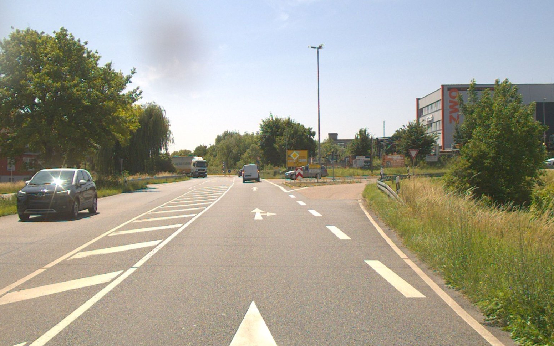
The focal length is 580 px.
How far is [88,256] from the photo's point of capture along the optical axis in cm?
1027

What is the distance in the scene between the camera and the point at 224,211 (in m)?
20.4

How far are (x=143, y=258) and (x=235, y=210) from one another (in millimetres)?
11306

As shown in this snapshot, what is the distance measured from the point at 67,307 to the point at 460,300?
4.50m

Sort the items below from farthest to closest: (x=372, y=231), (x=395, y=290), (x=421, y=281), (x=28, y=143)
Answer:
(x=28, y=143), (x=372, y=231), (x=421, y=281), (x=395, y=290)

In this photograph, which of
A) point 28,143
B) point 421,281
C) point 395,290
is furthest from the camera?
point 28,143

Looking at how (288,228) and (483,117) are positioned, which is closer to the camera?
(288,228)

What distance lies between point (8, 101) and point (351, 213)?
113 ft

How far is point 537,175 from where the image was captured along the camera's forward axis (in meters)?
47.1

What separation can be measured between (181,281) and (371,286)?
8.50 feet

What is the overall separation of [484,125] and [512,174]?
15.6 ft

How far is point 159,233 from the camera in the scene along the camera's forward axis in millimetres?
13636

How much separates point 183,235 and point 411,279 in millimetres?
6598

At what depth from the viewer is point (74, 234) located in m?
13.6

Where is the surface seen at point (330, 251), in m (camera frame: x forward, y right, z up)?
(10.73, 0.99, -1.39)

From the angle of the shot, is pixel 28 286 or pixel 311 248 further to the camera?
pixel 311 248

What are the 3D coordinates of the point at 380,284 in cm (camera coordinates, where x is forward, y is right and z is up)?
(768, 138, -141)

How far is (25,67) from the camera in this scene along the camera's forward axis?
136 ft

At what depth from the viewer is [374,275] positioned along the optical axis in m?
8.33

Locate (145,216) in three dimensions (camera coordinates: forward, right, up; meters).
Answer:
(18.71, -4.28, -1.35)

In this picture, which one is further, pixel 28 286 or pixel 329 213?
pixel 329 213

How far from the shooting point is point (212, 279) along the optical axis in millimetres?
8130

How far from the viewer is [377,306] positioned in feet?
21.4
